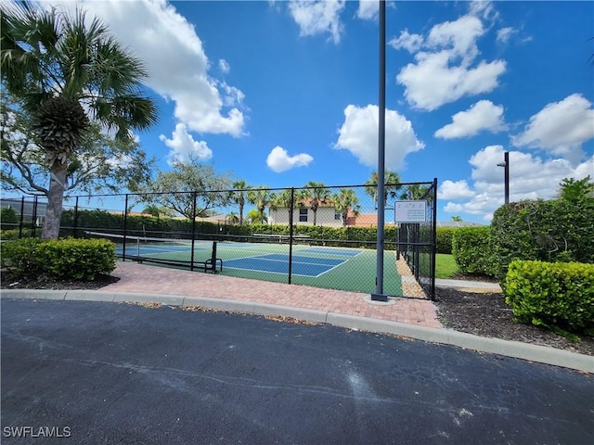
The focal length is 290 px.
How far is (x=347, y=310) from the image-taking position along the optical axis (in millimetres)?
5227

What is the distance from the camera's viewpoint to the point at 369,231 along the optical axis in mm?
23188

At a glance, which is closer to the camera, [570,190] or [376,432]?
[376,432]

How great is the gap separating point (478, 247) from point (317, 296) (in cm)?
684

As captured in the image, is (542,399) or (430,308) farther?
(430,308)

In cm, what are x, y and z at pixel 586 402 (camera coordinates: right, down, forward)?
(270, 168, 275)

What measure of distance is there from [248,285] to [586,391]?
237 inches

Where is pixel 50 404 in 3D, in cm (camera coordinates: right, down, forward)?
(-211, 156, 252)

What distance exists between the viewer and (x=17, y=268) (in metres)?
6.90

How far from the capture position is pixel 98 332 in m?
4.20

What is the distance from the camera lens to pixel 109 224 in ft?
68.2

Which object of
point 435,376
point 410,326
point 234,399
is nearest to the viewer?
point 234,399

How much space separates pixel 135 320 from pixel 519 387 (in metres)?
5.18

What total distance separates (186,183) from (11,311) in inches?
1007

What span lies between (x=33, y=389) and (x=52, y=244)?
5316 mm

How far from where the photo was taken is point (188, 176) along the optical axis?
96.4ft

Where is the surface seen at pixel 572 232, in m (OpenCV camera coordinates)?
(4.69, 0.17, 5.02)

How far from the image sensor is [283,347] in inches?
152

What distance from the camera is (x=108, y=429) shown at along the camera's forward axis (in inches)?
88.2

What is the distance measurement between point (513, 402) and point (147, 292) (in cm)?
625

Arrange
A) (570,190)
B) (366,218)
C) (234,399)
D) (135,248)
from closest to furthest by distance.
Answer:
(234,399)
(570,190)
(135,248)
(366,218)

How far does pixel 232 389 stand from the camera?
2816 mm

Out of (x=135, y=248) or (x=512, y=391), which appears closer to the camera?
(x=512, y=391)
